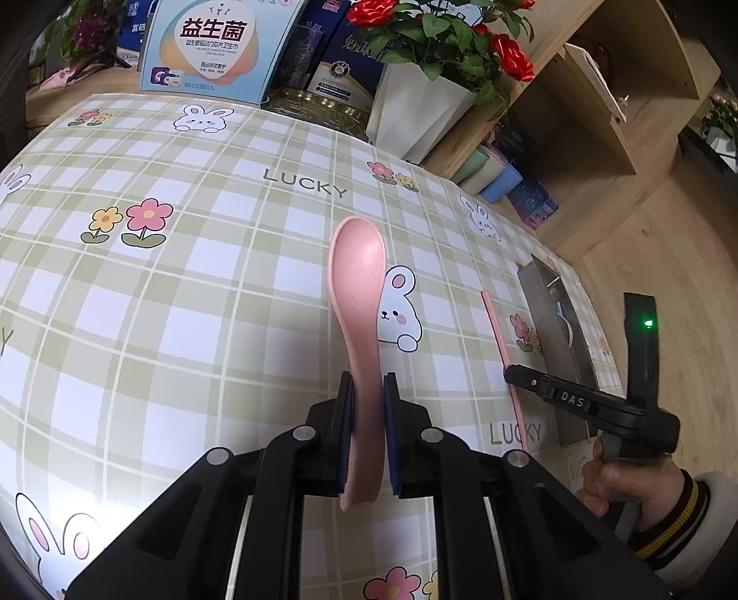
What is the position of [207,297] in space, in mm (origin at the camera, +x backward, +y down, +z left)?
(-164, -6, 103)

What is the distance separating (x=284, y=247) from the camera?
0.707 ft

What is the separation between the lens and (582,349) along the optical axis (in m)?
0.333

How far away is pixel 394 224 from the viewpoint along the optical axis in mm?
305

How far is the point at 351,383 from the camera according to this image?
113mm

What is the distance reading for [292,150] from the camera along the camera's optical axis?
0.298 meters

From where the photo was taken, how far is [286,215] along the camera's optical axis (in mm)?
235

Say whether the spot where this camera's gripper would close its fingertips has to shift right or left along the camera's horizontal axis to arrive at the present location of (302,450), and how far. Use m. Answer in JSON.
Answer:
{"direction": "left", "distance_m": 0.018}

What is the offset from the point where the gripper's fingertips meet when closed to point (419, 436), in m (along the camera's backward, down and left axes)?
(0.051, 0.005, -0.016)

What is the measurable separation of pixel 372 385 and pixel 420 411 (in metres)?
0.027

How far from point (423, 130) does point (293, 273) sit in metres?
0.367

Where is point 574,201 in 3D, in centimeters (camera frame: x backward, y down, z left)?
(-58.8, -29.0, -56.9)

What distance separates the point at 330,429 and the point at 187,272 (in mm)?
151

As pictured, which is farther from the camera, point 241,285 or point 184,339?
point 241,285

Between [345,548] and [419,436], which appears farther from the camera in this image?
[345,548]

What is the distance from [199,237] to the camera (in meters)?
0.182

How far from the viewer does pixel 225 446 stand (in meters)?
0.125

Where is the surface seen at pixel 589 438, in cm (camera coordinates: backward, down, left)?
(-22.1, 14.8, -25.1)

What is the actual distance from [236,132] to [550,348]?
48.4 centimetres

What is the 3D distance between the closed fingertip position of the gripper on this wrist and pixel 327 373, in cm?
5.4

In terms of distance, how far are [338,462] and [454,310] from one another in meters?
0.229

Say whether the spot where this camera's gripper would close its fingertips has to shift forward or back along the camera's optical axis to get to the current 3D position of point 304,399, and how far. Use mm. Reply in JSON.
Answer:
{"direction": "forward", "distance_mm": 30}

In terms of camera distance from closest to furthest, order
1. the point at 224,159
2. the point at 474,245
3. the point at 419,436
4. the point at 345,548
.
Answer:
the point at 419,436
the point at 345,548
the point at 224,159
the point at 474,245

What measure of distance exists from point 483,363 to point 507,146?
72.6 centimetres

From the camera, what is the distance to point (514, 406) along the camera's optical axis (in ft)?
0.805

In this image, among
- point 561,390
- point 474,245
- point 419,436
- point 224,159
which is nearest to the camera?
point 419,436

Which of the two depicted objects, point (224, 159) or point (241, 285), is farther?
point (224, 159)
